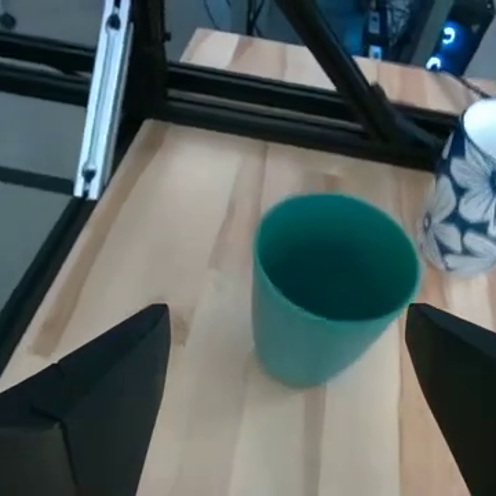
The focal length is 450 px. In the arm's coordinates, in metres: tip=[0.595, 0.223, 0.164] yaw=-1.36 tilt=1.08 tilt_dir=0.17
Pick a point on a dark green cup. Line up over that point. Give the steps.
Dark green cup: pixel (334, 281)
Going straight down, the gripper lands at: (252, 485)
Error right in the image ≈ 0.041 m
Error up in the image ≈ 0.097 m
Image right, in the arm's axes = (cos(yaw), sin(yaw)) = (cos(-1.36), sin(-1.36)) = (0.209, -0.978)
Image up, in the arm's axes = (-sin(yaw), cos(yaw)) = (0.978, 0.209)
Move = error right · image right + error up · image up = 0.041 · (0.209, -0.978) + 0.097 · (0.978, 0.209) = (0.103, -0.020) m
Target = tip + move = (0.595, 0.223) + (0.103, -0.020) = (0.698, 0.203) m
Length of the move = √(0.103² + (-0.020)²) = 0.105 m
Already lined up (within 0.02 m)? 0.105 ≥ 0.02, so no
